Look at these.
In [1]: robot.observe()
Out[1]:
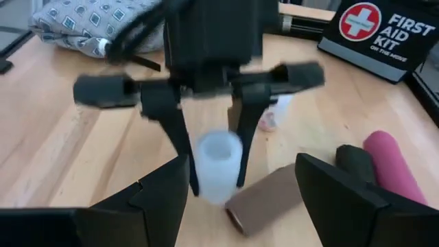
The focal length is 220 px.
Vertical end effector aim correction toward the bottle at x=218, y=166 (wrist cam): Down.
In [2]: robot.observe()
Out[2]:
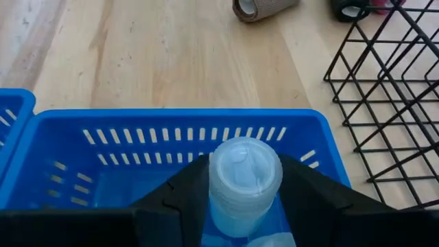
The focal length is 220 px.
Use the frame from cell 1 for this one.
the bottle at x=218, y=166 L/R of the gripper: Left.
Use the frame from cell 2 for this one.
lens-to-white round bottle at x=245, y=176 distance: 3.8 inches.
